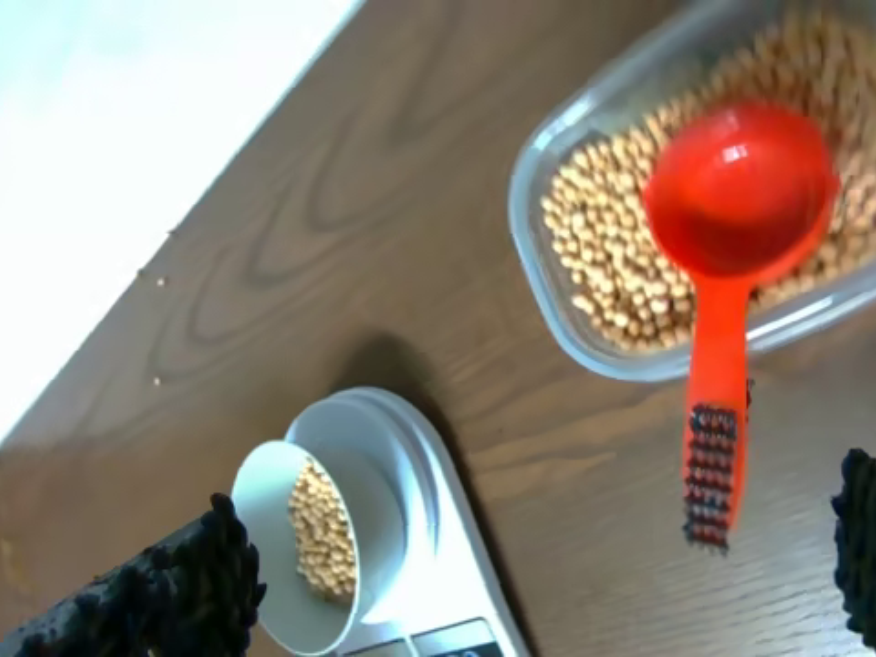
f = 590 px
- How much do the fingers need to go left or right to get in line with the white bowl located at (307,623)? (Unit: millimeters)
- Roughly 128 millimetres to the left.
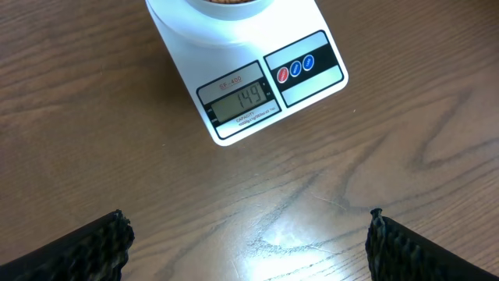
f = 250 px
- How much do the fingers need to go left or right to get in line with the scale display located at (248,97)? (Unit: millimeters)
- Roughly 3 millimetres to the left.
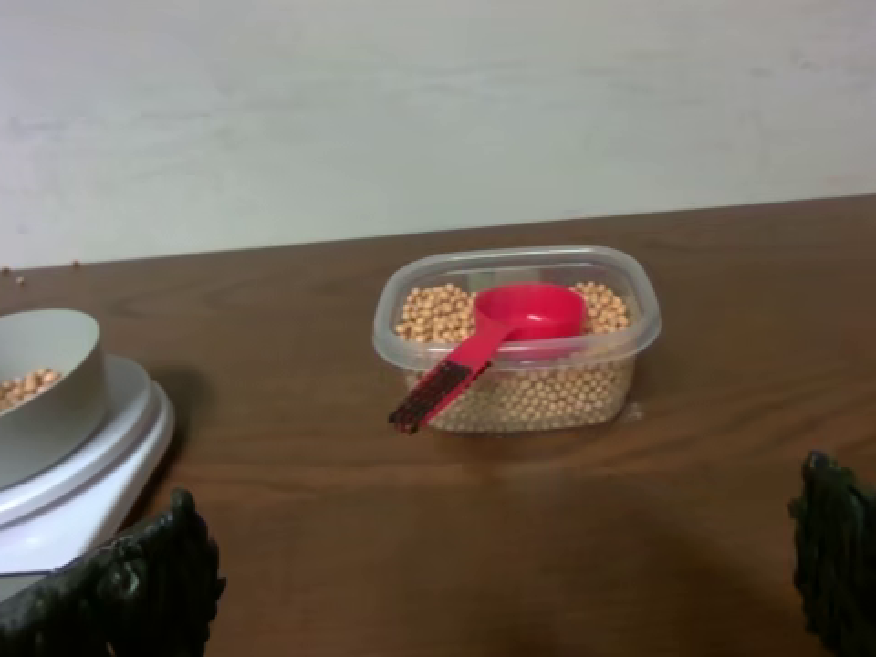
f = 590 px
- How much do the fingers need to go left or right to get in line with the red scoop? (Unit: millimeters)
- Roughly 25 millimetres to the right.
